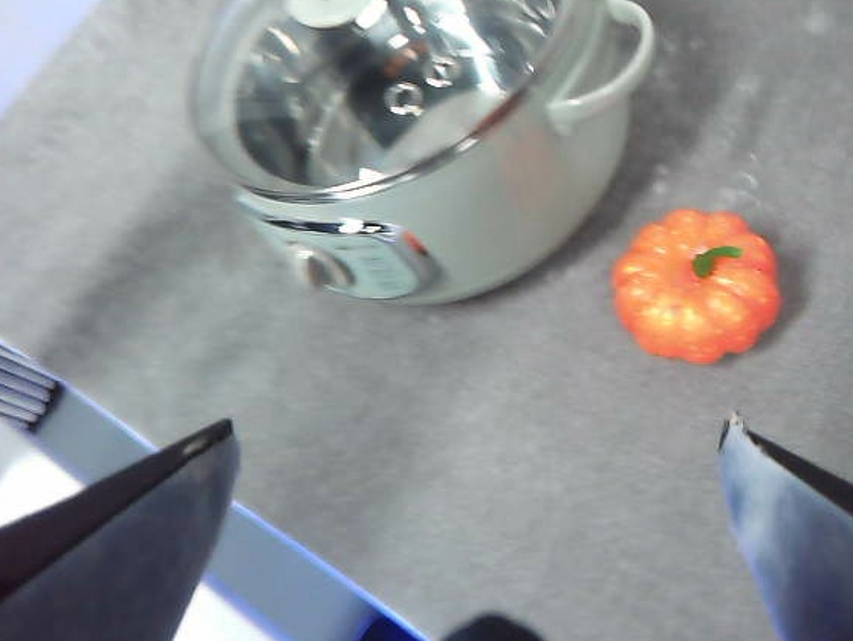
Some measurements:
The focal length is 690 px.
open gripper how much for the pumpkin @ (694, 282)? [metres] Roughly 0.081 metres.
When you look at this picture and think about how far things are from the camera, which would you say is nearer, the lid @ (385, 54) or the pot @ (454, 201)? The pot is nearer.
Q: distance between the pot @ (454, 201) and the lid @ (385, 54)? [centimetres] About 19.8 centimetres, straight-line.
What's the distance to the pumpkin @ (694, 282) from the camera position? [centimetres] I'd say 34.1 centimetres.
